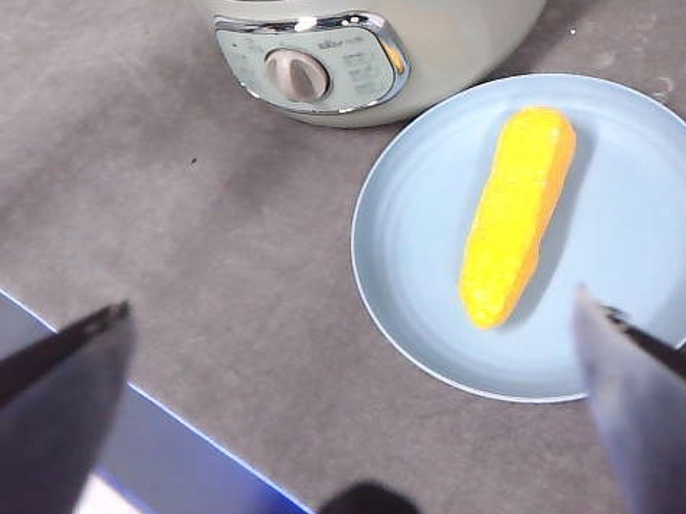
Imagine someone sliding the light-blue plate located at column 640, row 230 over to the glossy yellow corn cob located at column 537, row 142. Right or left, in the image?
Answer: left
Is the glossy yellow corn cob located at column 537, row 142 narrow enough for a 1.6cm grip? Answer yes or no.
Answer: No
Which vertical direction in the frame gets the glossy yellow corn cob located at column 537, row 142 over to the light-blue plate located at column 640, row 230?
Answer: down
